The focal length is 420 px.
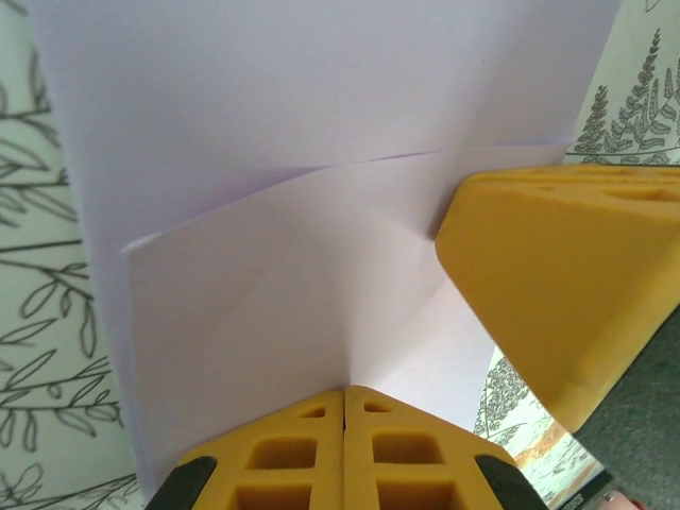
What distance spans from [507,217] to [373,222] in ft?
0.072

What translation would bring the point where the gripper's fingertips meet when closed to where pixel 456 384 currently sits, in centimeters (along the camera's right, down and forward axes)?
(3.4, 0.3, 2.9)

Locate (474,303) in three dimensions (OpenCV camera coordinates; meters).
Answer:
(0.025, 0.009, 0.074)

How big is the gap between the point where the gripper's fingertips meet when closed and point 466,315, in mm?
39

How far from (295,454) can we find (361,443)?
13 millimetres

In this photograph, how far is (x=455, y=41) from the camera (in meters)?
0.065

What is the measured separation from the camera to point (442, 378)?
4.53 inches

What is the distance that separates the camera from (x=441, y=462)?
0.064m

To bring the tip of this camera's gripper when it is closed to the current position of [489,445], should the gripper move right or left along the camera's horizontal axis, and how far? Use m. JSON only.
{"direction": "right", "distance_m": 0.022}

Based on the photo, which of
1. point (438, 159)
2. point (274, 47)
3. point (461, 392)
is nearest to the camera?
point (274, 47)

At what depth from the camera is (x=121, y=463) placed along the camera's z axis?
68 millimetres

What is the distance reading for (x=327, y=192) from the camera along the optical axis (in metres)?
0.065

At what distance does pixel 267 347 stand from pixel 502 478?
0.135 feet

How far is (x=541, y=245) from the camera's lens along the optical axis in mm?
63

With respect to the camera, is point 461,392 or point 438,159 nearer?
point 438,159

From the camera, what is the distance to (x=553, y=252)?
0.062m

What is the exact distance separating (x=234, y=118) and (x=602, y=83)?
0.279ft

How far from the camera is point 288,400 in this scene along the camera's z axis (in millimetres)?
83

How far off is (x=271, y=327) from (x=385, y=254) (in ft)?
0.081

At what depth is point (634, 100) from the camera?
103mm

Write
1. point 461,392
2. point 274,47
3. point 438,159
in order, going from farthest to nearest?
point 461,392 → point 438,159 → point 274,47

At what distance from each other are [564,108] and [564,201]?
0.040 metres

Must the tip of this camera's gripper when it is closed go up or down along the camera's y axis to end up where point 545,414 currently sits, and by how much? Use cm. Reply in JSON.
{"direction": "down", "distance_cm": 4.0}

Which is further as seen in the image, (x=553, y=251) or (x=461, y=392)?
(x=461, y=392)

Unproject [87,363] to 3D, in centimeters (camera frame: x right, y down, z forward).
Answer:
(-3.4, 1.5, 5.7)

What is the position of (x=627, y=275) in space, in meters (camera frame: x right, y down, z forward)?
(0.038, 0.003, 0.054)

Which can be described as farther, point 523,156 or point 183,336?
point 523,156
